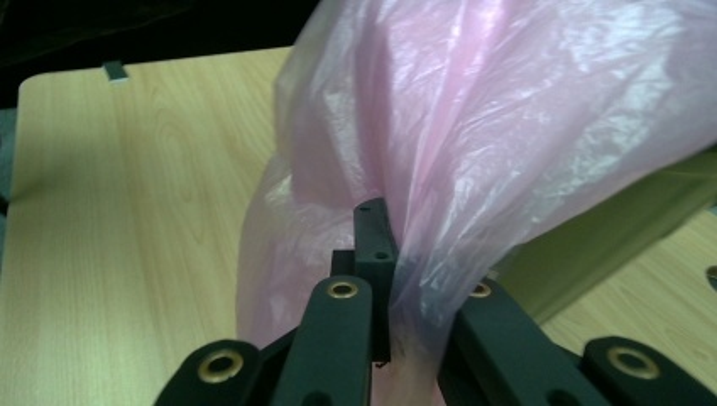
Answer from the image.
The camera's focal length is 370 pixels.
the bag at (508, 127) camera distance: 0.078m
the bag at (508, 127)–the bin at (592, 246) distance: 0.115m
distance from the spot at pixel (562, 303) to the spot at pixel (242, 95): 0.392m
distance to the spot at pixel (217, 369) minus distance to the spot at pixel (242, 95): -0.386m
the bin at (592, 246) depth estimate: 0.161m
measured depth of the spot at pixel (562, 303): 0.206m
